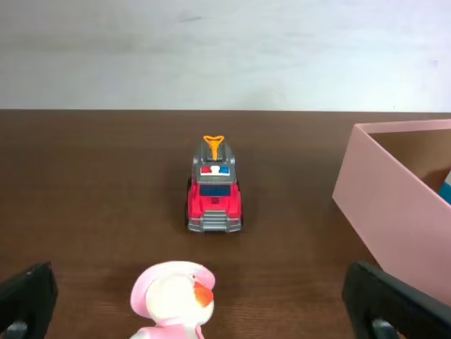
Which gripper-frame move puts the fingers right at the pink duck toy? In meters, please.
Travel 0.021 m to the left, 0.113 m down and 0.094 m forward.
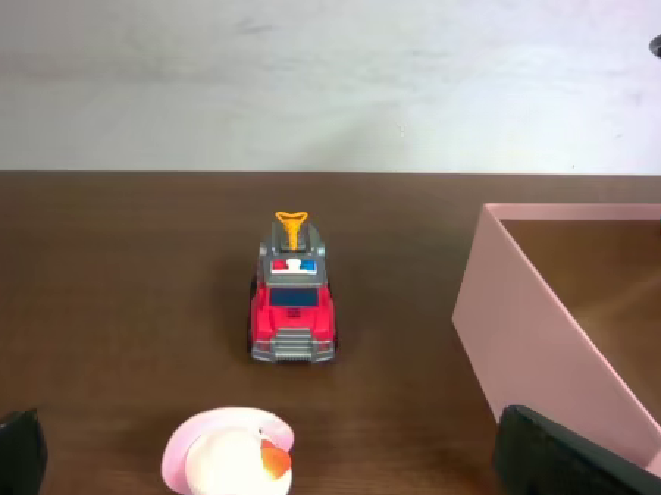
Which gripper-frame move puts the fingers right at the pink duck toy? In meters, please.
Travel 0.021 m to the left, 0.113 m down and 0.094 m forward.
